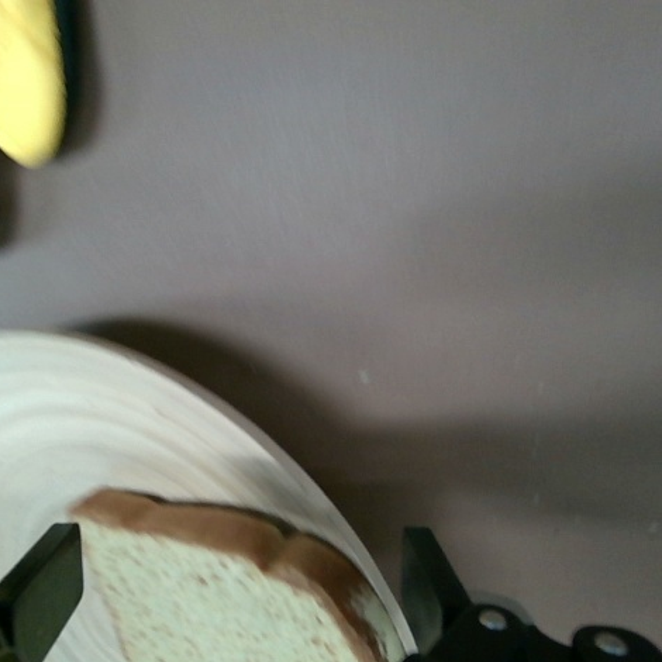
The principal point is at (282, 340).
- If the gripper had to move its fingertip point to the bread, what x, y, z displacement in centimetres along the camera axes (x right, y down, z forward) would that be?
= (-1.3, 2.8, 2.6)
